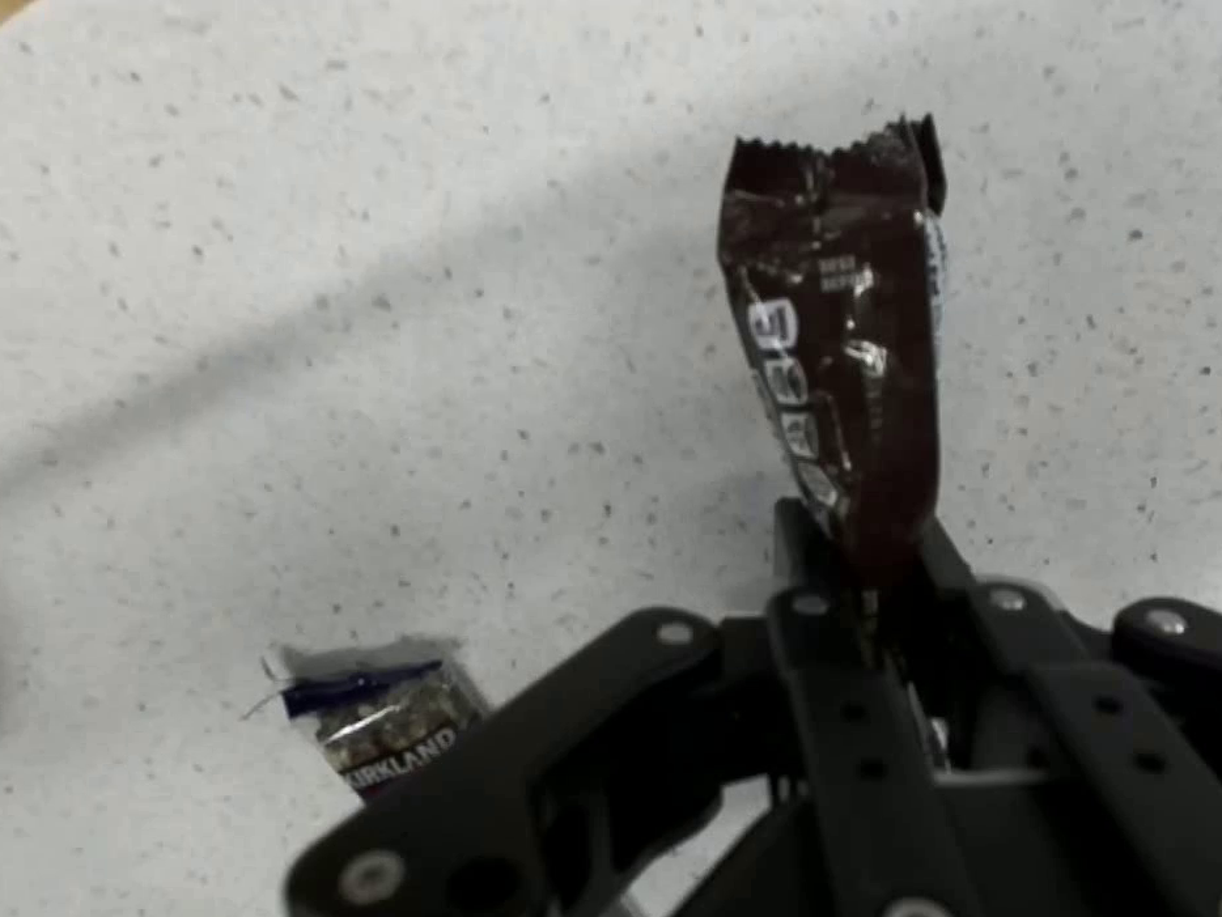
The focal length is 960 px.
Do you think the counter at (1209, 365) or the brown-wrapped bar is closer to the camera? Answer in a sentence.
Answer: Checking the counter against the brown-wrapped bar, the one with less depth is the brown-wrapped bar.
Could you tell me how long the brown-wrapped bar is in the real world? (in cm) A rough figure will do. Answer in a sentence.
Answer: The longest visible dimension of the brown-wrapped bar is 5 cm.
Does the width of the brown-wrapped bar exceed 5.5 cm?
Answer: No.
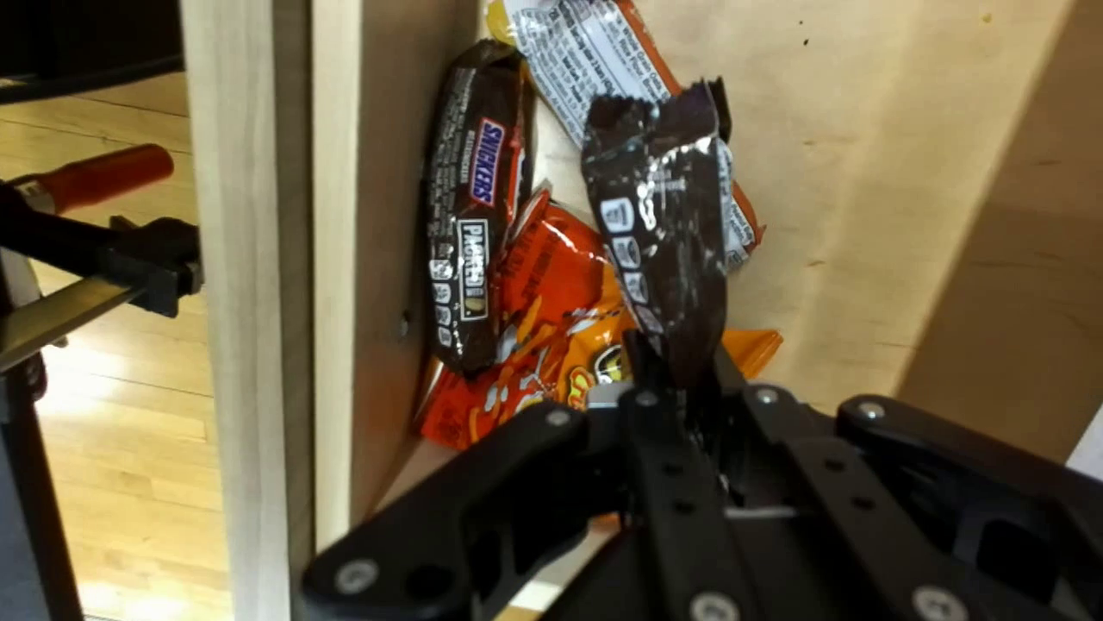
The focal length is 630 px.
Do you think the dark brown wrapped bar or the red handle is closer to the camera? Answer in a sentence.
Answer: Checking the dark brown wrapped bar against the red handle, the one with less depth is the dark brown wrapped bar.
Could you tell me how long the dark brown wrapped bar is in the real world? (in cm) A rough figure will do. Answer in a sentence.
Answer: The longest visible dimension of the dark brown wrapped bar is 5 cm.
Does the width of the dark brown wrapped bar exceed 5 cm?
Answer: No.
